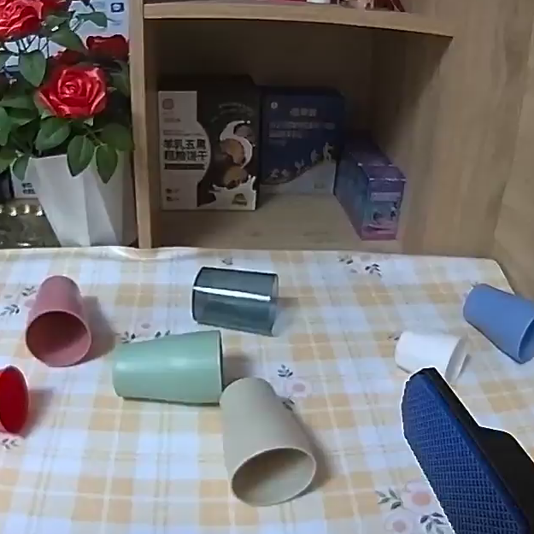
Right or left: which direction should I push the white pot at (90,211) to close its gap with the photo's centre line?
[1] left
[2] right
2
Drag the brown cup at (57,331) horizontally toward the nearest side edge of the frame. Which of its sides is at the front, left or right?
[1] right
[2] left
2
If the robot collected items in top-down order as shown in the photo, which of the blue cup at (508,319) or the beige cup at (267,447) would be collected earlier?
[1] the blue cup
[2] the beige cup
1
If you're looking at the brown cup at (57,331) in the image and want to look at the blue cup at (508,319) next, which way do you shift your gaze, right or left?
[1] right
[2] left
1
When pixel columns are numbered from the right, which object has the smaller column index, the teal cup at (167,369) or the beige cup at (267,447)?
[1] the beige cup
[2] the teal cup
1
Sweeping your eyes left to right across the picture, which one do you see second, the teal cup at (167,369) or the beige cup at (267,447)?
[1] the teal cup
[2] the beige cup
2
